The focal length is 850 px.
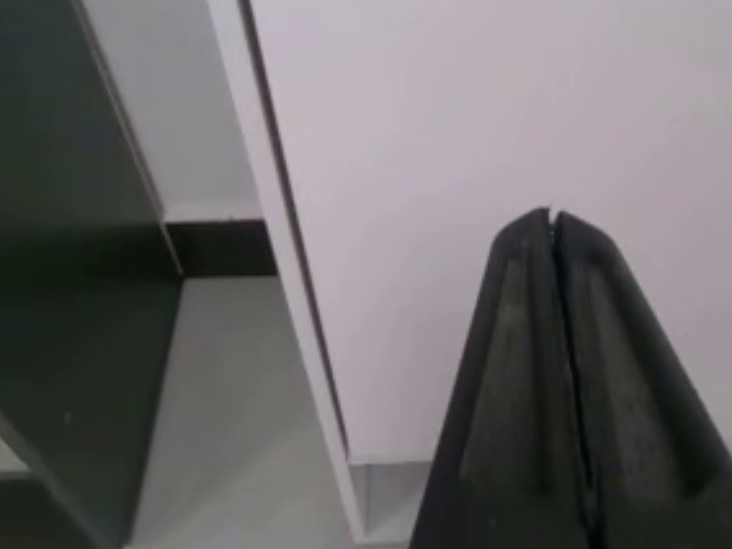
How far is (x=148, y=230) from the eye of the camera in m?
0.586

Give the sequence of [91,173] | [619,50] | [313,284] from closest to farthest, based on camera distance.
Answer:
[619,50] < [313,284] < [91,173]

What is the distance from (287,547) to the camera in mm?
519

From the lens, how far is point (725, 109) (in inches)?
9.56

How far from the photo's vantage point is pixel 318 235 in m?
0.294

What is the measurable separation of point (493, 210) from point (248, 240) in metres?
0.377

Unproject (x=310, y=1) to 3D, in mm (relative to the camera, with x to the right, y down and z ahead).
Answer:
(-14, -71, 223)

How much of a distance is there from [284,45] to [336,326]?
0.131 metres

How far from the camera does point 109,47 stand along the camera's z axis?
50.9cm

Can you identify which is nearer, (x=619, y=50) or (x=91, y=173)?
(x=619, y=50)

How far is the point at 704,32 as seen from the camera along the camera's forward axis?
0.222 meters

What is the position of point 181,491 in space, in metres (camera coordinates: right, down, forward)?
(-0.113, 0.137, 0.549)

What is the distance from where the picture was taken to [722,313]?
1.063 feet

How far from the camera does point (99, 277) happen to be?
0.502 m

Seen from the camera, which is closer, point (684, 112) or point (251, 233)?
point (684, 112)

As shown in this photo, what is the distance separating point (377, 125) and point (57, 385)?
0.267m

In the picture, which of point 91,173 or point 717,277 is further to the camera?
point 91,173

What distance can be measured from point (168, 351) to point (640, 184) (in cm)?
42.3

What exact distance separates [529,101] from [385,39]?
0.047 m

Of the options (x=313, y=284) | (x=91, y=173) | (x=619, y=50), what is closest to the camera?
(x=619, y=50)

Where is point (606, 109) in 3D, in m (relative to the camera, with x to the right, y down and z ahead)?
(0.073, -0.050, 0.246)

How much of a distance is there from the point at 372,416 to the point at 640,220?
0.542ft

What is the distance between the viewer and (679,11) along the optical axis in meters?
0.218
